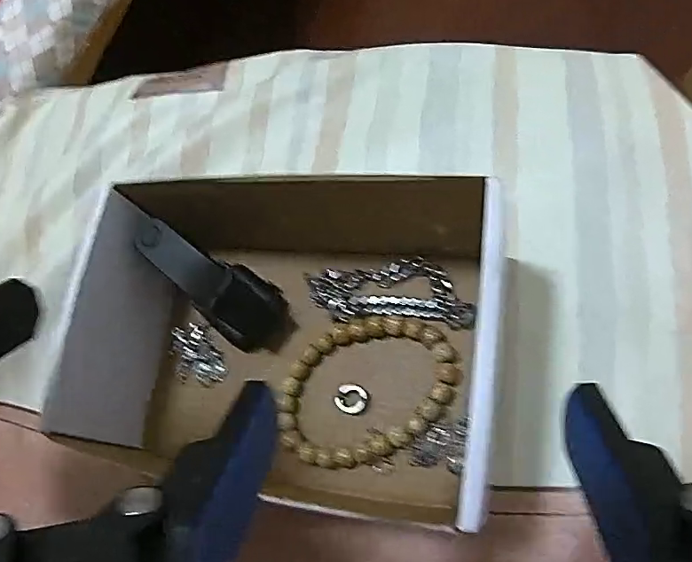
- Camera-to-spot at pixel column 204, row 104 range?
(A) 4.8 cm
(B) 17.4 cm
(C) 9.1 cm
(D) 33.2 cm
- D
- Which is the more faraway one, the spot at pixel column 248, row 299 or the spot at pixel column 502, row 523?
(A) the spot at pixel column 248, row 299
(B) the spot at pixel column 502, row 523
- A
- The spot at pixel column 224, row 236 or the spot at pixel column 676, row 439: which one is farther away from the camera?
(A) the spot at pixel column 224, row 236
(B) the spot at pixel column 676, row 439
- A
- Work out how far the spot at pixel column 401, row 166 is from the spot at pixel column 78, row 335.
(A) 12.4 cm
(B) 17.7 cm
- B
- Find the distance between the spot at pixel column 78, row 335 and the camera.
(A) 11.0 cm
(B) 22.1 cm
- B
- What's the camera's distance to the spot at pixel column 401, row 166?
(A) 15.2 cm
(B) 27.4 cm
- B
